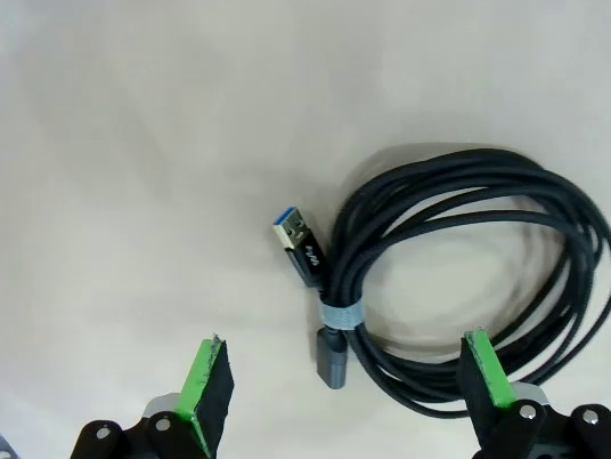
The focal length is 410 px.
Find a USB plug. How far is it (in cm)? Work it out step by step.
Location: (300, 246)
Endpoints: (283, 214), (320, 278)
Span in pixels = √((320 − 283)² + (278 − 214)²) = 74 px
Actual span ≈ 3.1 cm
Depth = focal length × actual span / span in pixels = 410 × 3.1 / 74 = 17.2 cm
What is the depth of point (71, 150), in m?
0.144
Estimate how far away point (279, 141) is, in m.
0.154
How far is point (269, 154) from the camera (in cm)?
15.6
